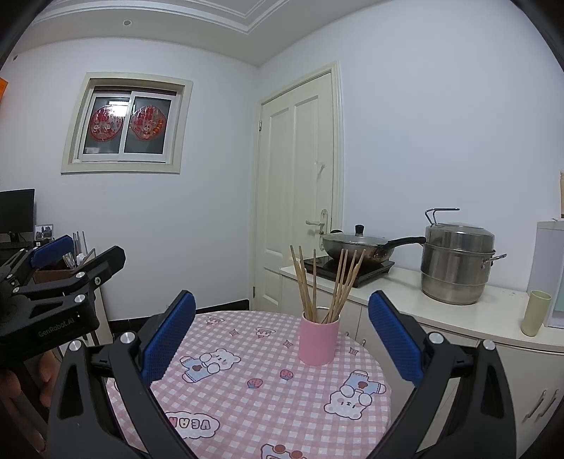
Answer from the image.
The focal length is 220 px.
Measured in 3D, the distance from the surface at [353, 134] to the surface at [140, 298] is 1920 millimeters.
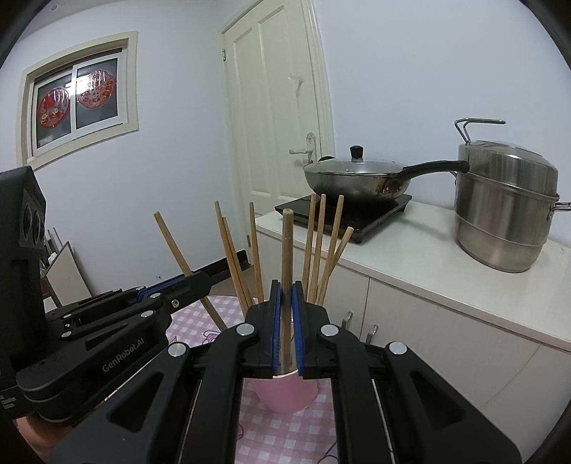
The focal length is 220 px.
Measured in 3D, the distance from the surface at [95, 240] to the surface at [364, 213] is 1617 millimeters.
